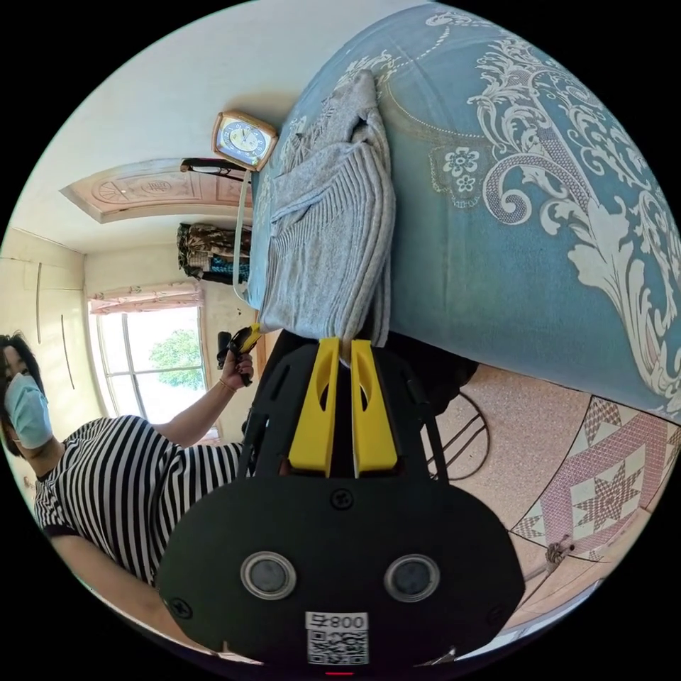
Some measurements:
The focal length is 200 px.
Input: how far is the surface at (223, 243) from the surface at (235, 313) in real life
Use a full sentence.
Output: The distance from the surface at (235, 313) to the surface at (223, 243) is 1.29 m.
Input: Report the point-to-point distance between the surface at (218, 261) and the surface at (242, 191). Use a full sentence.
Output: Taking depth into account, the surface at (218, 261) and the surface at (242, 191) are 1.46 m apart.
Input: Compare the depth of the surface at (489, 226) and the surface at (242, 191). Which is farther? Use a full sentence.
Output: Comparing the surface at (242, 191) and the surface at (489, 226), the more distant object is the surface at (242, 191).
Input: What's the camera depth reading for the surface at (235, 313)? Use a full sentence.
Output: Along the camera's viewing axis, the surface at (235, 313) is 2.90 m out.
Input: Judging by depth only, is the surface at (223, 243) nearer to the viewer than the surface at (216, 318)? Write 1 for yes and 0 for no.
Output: 1
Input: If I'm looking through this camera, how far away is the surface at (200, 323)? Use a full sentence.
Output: The z-distance from the camera to the surface at (200, 323) is 2.64 m.
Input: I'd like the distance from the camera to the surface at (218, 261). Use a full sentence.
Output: From the viewpoint of this photo, the surface at (218, 261) is 2.03 m away.
